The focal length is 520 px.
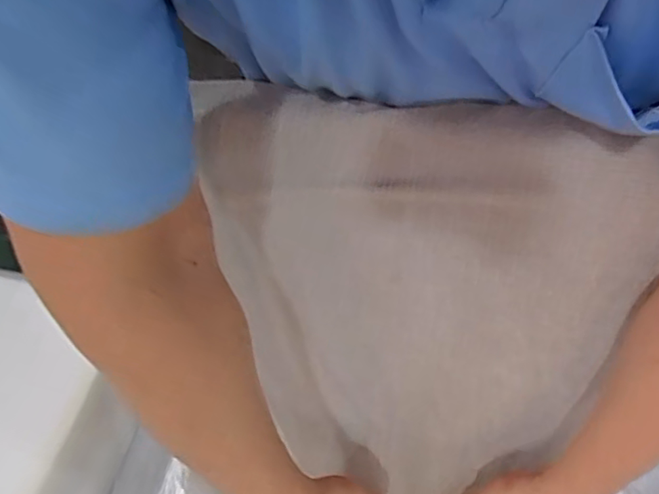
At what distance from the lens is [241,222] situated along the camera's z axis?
16.02 inches

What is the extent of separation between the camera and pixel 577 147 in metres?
0.316

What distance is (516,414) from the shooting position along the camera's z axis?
44.3 cm

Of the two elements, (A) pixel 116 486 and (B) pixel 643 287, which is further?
(A) pixel 116 486

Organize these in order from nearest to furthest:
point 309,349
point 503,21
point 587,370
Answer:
point 503,21 → point 587,370 → point 309,349

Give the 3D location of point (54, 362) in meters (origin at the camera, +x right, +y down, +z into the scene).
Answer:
(-0.499, 0.221, 1.097)

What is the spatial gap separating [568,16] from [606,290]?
219mm

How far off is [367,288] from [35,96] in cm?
25.0

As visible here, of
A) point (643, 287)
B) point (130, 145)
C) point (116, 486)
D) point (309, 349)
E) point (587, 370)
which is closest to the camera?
point (130, 145)

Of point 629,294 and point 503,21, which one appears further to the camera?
point 629,294

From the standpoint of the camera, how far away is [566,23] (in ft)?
0.739

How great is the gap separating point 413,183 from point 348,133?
0.053m

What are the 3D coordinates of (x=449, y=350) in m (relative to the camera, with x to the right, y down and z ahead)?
(0.103, 0.088, 0.428)

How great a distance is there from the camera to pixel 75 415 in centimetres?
58.0

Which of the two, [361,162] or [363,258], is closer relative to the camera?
[361,162]

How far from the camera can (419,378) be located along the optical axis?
455 millimetres

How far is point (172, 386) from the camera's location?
321 millimetres

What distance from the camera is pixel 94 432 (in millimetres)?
603

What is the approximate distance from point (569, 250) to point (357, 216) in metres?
0.154

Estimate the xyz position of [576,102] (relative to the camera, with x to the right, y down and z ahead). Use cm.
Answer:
(13.4, -7.9, 27.0)

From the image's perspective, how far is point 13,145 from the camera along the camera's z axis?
0.245 m

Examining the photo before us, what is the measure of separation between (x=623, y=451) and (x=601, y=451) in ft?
0.062

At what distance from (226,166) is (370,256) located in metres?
0.118
